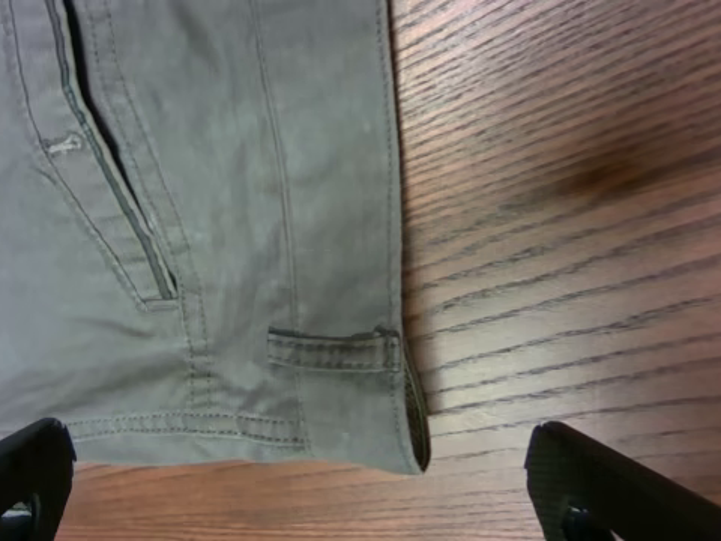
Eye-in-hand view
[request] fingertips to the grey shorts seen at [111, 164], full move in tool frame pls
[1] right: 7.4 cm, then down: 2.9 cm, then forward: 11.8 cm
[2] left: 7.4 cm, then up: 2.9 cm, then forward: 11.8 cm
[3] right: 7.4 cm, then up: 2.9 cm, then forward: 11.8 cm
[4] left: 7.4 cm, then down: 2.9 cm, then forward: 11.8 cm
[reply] [2]
